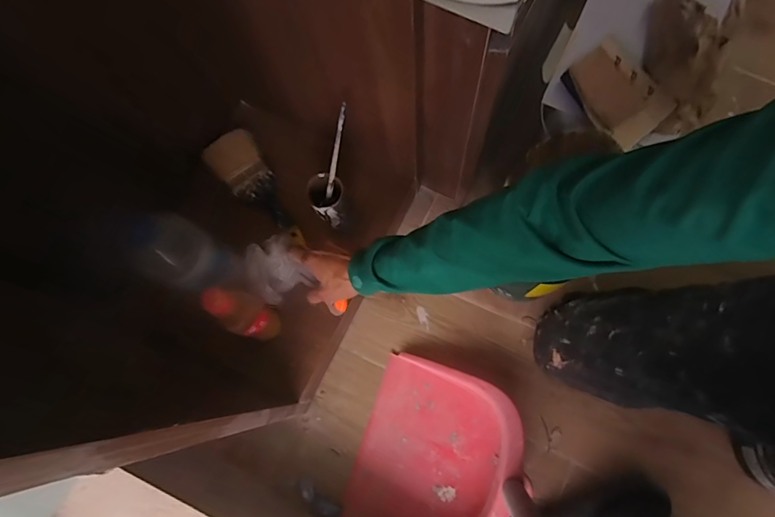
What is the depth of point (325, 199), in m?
0.601
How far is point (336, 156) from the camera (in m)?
0.560
